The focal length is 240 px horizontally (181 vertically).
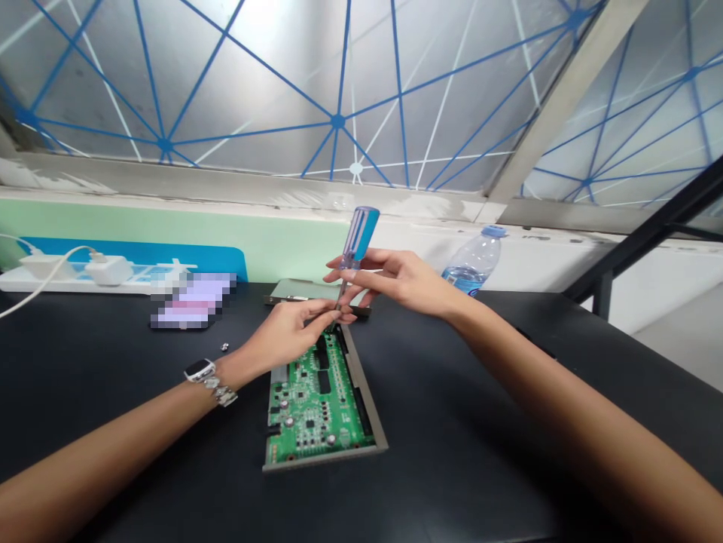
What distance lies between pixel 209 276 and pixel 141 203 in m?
0.19

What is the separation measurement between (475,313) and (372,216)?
0.14 meters

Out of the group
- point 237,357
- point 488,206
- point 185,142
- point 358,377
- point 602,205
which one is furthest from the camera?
point 602,205

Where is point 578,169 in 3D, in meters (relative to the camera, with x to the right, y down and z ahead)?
(0.450, -0.285, 0.540)

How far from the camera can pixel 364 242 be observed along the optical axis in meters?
0.21

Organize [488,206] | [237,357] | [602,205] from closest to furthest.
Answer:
[237,357], [488,206], [602,205]

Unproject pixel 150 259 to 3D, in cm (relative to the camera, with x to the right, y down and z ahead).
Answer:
(-37.9, -3.0, 39.2)

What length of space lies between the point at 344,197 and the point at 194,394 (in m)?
0.38

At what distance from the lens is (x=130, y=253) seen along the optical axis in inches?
15.05

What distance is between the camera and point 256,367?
0.719ft

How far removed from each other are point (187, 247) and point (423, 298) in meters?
0.41

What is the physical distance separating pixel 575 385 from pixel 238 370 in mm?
285

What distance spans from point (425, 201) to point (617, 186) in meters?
0.47

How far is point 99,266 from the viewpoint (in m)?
0.31

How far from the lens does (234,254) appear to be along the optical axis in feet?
1.35

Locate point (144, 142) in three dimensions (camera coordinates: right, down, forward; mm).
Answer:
(-333, -263, 332)

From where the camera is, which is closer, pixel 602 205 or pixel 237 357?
pixel 237 357

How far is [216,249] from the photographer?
404 millimetres

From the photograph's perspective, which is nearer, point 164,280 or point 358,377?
point 358,377

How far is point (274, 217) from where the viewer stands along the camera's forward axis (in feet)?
1.24

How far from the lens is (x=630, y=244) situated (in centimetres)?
51.2

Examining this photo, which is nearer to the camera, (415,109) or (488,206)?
(415,109)

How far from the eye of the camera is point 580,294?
0.59 meters
